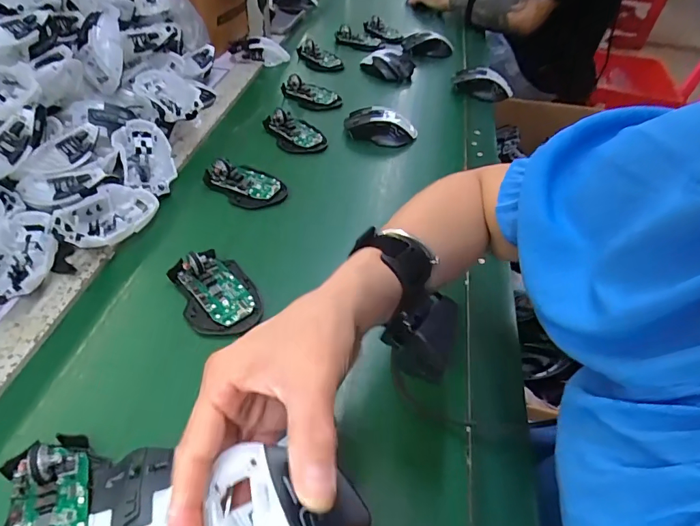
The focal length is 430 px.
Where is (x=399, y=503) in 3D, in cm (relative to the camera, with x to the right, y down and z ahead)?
(4.0, 19.4, 35.0)

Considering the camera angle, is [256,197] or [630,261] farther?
[256,197]

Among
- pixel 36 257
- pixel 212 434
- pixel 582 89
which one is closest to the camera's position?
pixel 212 434

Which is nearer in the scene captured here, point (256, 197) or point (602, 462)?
point (602, 462)

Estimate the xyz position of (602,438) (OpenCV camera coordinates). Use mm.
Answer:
(136, 95, 232)

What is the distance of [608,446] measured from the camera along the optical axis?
22.8cm

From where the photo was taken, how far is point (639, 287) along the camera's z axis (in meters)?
0.215

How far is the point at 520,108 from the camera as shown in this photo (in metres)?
1.104

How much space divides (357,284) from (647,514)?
17.9 centimetres

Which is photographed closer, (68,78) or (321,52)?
(68,78)

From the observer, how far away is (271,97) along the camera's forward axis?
0.754m

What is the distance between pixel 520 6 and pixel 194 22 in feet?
2.111

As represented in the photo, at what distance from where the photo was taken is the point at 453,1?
1.010 m

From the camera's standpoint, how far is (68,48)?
58.5 cm

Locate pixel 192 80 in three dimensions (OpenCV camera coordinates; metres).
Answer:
(-0.271, -0.313, 0.743)

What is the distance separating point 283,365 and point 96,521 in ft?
0.644

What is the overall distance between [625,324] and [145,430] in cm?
38.9

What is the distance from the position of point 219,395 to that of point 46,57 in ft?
1.878

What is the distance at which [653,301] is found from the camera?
20.7cm

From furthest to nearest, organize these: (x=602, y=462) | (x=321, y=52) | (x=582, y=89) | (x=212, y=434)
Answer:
(x=582, y=89) > (x=321, y=52) > (x=602, y=462) > (x=212, y=434)

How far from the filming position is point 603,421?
0.232 meters

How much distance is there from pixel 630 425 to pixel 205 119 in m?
0.685

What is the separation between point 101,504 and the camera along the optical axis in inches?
11.58
